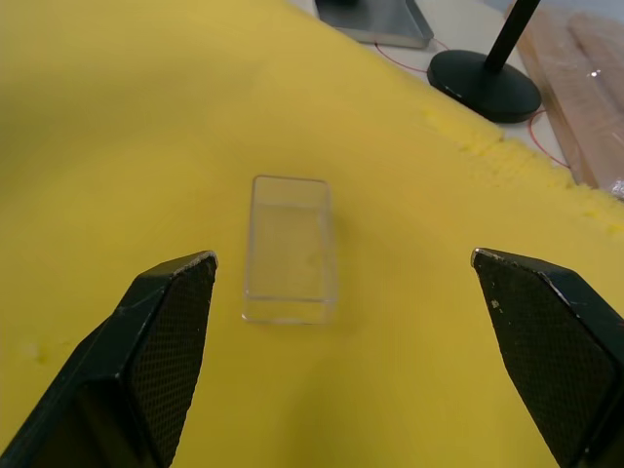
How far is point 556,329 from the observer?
6.8cm

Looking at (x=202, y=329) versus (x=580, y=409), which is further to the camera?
(x=202, y=329)

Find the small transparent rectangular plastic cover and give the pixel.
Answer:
[290, 248]

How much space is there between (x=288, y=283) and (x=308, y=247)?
0.021 metres

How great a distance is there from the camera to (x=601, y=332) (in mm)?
60

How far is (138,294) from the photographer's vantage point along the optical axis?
0.226ft

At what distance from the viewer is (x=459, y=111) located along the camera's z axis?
10.52 inches

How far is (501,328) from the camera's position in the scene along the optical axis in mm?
88

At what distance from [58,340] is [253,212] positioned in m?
0.093

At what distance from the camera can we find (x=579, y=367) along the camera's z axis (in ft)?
0.205

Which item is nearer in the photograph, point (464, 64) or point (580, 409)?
point (580, 409)

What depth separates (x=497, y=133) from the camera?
257 mm

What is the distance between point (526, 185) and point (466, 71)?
0.146 m

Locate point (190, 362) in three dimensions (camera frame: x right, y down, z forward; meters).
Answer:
(-0.026, 0.027, 0.080)

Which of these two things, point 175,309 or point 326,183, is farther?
point 326,183

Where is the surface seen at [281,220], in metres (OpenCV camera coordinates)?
(-0.015, -0.005, 0.183)

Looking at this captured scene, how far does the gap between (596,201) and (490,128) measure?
7.9 centimetres

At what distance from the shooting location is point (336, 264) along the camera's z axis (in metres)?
0.169
